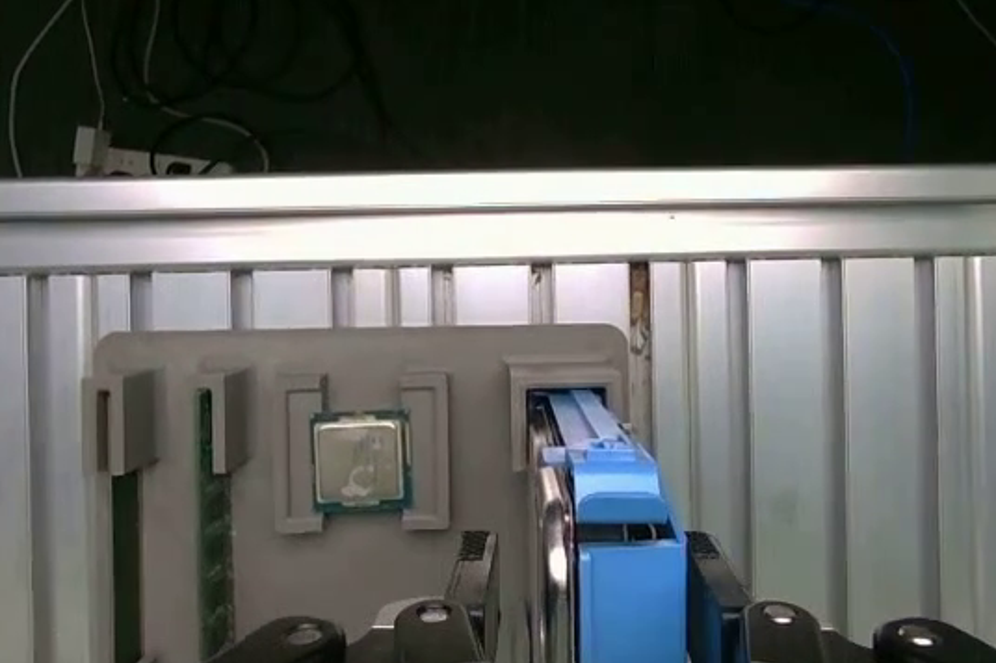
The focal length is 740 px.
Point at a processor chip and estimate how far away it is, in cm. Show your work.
Position in the image: (361, 463)
Endpoints: (359, 413), (363, 510)
Size in pixels = √((363 - 359)² + (510 - 413)²) = 97 px
True size ≈ 3.6 cm
Distance from the camera = focal length · true size / size in pixels = 740 · 3.6 / 97 = 27.5 cm
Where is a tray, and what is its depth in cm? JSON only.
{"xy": [469, 357], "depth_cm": 28.8}
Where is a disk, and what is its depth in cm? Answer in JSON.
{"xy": [589, 450], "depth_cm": 16.1}
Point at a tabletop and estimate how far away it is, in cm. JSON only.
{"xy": [878, 431], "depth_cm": 30.3}
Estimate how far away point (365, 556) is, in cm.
28.4
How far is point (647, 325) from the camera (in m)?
0.30
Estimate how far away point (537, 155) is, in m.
1.14
